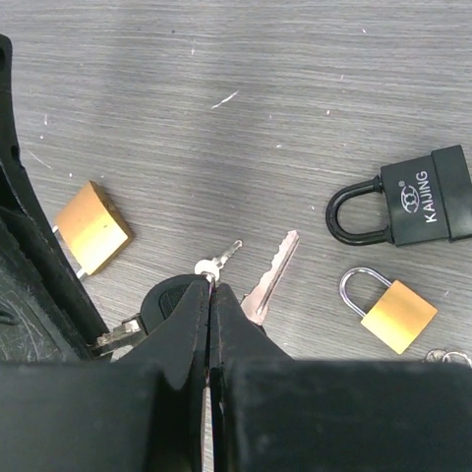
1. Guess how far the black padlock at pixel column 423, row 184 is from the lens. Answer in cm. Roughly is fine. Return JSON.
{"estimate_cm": 25}
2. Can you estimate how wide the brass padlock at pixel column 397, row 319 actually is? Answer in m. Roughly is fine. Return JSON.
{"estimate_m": 0.04}
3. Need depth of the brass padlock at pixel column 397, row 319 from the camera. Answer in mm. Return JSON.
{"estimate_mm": 265}
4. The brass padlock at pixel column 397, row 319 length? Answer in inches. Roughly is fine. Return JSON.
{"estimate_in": 2}
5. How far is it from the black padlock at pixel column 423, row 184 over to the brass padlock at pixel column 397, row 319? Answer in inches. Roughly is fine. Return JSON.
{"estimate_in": 3}
